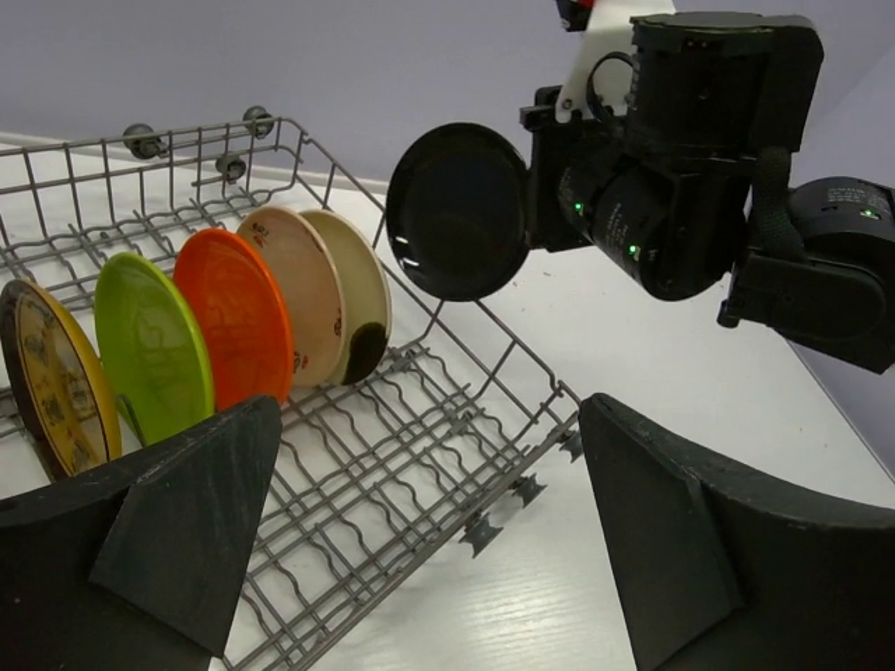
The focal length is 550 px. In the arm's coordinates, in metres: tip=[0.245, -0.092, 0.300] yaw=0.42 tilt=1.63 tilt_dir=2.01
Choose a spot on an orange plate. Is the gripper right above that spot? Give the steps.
Orange plate: at (231, 292)
Where the gripper would land: (300, 655)
Offset right in the picture ≈ -0.099 m
Offset up in the picture ≈ 0.212 m
Picture right, in the arm's axes = (cos(yaw), sin(yaw)) = (cos(0.42), sin(0.42)) = (0.913, 0.408)
Picture up, in the arm's axes = (-sin(yaw), cos(yaw)) = (-0.408, 0.913)
Move = offset right × picture right + offset up × picture up = -0.099 × (0.913, 0.408) + 0.212 × (-0.408, 0.913) = (-0.177, 0.153) m
New position = tip + move = (0.245, -0.092) + (-0.177, 0.153) = (0.068, 0.061) m
Length of the move = √((-0.177)² + 0.153²) = 0.234 m
Lined up (within 0.02 m)? 0.234 ≥ 0.02, so no
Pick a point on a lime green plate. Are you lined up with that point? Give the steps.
Lime green plate: at (150, 341)
Where the gripper would land: (300, 655)
Offset right in the picture ≈ -0.143 m
Offset up in the picture ≈ 0.170 m
Picture right, in the arm's axes = (cos(yaw), sin(yaw)) = (cos(0.42), sin(0.42)) = (0.913, 0.408)
Picture up, in the arm's axes = (-sin(yaw), cos(yaw)) = (-0.408, 0.913)
Move = offset right × picture right + offset up × picture up = -0.143 × (0.913, 0.408) + 0.170 × (-0.408, 0.913) = (-0.200, 0.097) m
New position = tip + move = (0.245, -0.092) + (-0.200, 0.097) = (0.045, 0.005) m
Length of the move = √((-0.200)² + 0.097²) = 0.222 m
Lined up (within 0.02 m)? 0.222 ≥ 0.02, so no
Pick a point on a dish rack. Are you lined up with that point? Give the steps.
Dish rack: at (396, 462)
Where the gripper would land: (300, 655)
Offset right in the picture ≈ 0.056 m
Offset up in the picture ≈ 0.155 m
Picture right, in the arm's axes = (cos(yaw), sin(yaw)) = (cos(0.42), sin(0.42)) = (0.913, 0.408)
Picture up, in the arm's axes = (-sin(yaw), cos(yaw)) = (-0.408, 0.913)
Move = offset right × picture right + offset up × picture up = 0.056 × (0.913, 0.408) + 0.155 × (-0.408, 0.913) = (-0.012, 0.164) m
New position = tip + move = (0.245, -0.092) + (-0.012, 0.164) = (0.233, 0.072) m
Length of the move = √((-0.012)² + 0.164²) = 0.164 m
Lined up (within 0.02 m)? 0.164 ≥ 0.02, so no
